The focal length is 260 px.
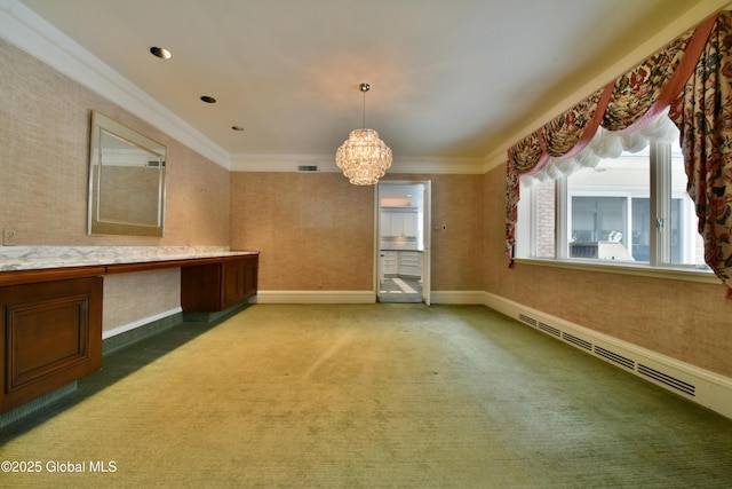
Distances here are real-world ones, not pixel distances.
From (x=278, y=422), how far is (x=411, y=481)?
783 mm

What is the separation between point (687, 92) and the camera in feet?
5.21

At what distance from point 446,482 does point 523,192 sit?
3.51 metres

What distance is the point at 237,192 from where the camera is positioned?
4.52 m

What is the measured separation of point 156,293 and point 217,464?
252cm

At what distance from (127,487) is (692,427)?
2.83 m

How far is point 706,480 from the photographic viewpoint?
1138 mm

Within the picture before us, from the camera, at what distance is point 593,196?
9.08 feet

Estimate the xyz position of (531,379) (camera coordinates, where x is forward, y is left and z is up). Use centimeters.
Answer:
(199, -126, -103)

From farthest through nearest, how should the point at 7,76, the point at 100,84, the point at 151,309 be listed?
the point at 151,309 → the point at 100,84 → the point at 7,76

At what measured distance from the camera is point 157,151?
291 centimetres

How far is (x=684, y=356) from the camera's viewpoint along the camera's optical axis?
1784 millimetres

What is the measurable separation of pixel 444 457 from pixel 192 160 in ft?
13.7

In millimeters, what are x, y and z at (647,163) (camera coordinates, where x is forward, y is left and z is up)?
(2184, -2359, 679)

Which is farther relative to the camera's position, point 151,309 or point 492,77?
point 151,309

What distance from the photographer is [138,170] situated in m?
2.69

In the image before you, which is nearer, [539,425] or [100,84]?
[539,425]

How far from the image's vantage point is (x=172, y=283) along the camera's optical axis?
322cm

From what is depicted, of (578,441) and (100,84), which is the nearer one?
(578,441)

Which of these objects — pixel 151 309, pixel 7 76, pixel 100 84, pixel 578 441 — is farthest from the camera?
pixel 151 309

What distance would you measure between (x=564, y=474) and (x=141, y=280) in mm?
3719

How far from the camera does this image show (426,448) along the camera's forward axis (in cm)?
131

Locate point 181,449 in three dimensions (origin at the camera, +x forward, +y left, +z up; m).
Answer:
(1.27, 0.90, -1.00)
